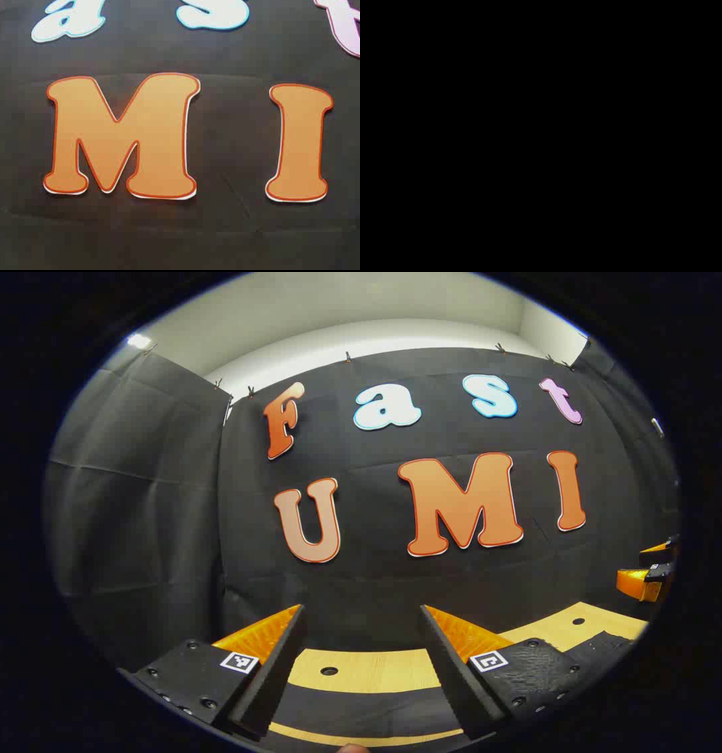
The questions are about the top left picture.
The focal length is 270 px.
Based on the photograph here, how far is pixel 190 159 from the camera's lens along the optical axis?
0.56 m

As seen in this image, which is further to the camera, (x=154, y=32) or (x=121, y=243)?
(x=154, y=32)

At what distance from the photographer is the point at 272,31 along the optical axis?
62.0 cm

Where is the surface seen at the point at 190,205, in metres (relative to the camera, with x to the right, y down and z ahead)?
(0.023, 0.170, 0.547)

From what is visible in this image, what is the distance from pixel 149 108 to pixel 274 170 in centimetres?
31.6

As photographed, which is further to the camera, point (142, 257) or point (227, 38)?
point (227, 38)

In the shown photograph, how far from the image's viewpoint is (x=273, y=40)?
61.4 centimetres

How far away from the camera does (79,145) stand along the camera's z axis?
57.3cm

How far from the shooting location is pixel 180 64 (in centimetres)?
59.9

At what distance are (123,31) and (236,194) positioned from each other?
525mm

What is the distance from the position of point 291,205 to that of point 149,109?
40.4 centimetres

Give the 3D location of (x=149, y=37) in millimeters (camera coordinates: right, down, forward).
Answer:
(-71, -278, 613)

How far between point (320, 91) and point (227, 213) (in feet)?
1.34

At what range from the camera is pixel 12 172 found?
573 millimetres

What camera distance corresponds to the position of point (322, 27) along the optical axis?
62.9cm

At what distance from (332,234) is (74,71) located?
785 mm

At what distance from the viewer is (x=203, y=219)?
54.2 cm

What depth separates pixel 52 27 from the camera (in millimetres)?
621

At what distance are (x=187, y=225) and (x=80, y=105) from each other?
395 mm

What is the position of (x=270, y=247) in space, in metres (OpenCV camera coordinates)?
(0.215, 0.286, 0.535)

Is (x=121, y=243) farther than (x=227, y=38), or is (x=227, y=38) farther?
(x=227, y=38)
